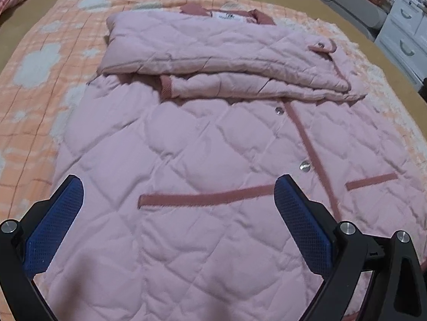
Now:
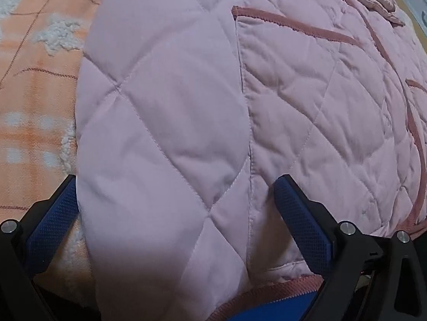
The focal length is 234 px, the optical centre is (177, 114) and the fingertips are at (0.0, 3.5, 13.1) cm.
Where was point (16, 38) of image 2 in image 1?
[5, 208]
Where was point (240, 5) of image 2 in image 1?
[146, 192]
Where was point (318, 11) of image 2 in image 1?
[231, 164]
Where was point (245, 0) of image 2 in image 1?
[153, 183]
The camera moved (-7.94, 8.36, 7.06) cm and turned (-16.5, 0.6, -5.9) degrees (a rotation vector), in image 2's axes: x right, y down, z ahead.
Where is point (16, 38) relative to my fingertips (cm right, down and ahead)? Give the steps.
In image 1: (5, 208)
Lens distortion: too large to triangulate
Depth by eye ≈ 13.9 cm
Right of the camera ≈ -12.0 cm
Down from the camera ≈ -5.7 cm
Offset = (right, down, depth) - fingertips = (-12.0, -5.7, 13.9) - (0.0, 3.5, 13.1) = (-12.0, -9.2, 0.8) cm
Between the fingers? no
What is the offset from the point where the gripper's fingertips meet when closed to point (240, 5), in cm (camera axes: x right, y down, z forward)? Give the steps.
In image 1: (146, 192)
Lens distortion: too large to triangulate
Depth by eye ≈ 14.7 cm
Right of the camera ≈ 4.4 cm
Down from the camera ≈ -7.6 cm
Offset = (right, down, depth) - fingertips = (4.4, -7.6, 14.7) - (0.0, 3.5, 13.1) = (4.4, -11.1, 1.6) cm
Between the fingers? no
